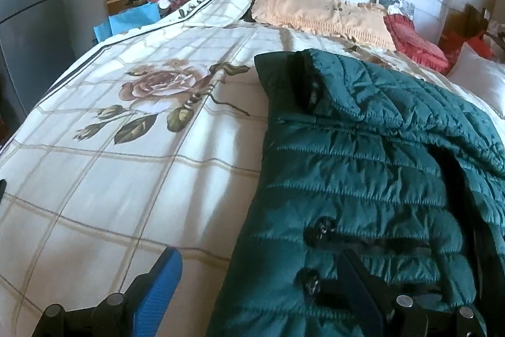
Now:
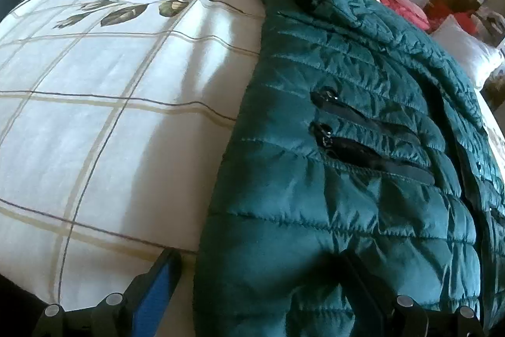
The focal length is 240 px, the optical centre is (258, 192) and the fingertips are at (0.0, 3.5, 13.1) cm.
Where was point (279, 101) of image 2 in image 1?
[266, 254]
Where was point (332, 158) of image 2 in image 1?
[319, 305]
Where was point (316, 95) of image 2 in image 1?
[310, 233]
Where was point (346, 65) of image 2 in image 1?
[350, 176]
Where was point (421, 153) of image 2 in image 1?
[429, 267]
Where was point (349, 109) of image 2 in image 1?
[347, 238]
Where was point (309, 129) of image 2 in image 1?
[294, 281]
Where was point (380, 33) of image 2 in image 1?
[387, 120]
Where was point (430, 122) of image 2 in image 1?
[445, 217]
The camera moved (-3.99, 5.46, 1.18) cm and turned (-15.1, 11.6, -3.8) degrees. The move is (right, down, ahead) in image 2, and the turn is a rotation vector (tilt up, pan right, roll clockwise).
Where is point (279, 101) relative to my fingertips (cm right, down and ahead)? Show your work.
In image 1: (266, 254)
Lens distortion: too large to triangulate
Depth by eye ≈ 13.9 cm
Right of the camera ≈ 1.3 cm
Down from the camera ≈ -5.6 cm
From the fingertips = (right, down, depth) − fingertips = (1.3, -5.6, 13.9) − (0.0, 3.5, 13.1) = (1.3, -9.1, 0.8) cm
Between the fingers? no
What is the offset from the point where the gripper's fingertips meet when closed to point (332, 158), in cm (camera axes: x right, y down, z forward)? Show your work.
In image 1: (319, 305)
Lens distortion: too large to triangulate
Depth by eye ≈ 13.7 cm
Right of the camera ≈ 4.4 cm
Down from the camera ≈ -2.1 cm
From the fingertips = (right, down, depth) − fingertips = (4.4, -2.1, 13.7) − (0.0, 3.5, 13.1) = (4.4, -5.6, 0.6) cm
Between the fingers? no
